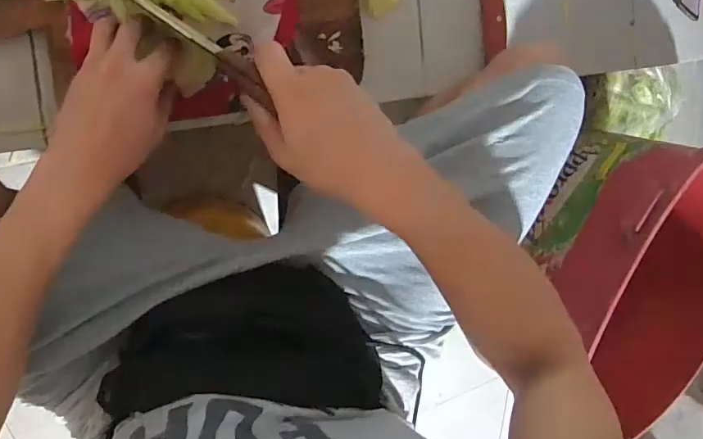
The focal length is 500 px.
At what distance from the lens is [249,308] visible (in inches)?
16.55

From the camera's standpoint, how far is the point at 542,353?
0.348m

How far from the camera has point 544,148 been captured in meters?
0.436

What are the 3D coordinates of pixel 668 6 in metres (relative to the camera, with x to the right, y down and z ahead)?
(0.571, -0.311, 0.684)

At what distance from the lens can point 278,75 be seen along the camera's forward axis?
13.00 inches

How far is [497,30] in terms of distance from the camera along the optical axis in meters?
0.534

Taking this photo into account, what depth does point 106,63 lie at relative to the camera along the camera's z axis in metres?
0.301

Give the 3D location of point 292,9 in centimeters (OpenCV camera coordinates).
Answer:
(-4.9, -18.9, 42.6)

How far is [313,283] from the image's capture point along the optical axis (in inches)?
18.07

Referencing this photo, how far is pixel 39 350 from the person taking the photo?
357 millimetres

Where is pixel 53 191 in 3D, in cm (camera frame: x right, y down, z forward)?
(-19.3, -1.3, 28.8)

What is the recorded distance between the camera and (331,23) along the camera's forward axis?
17.46 inches
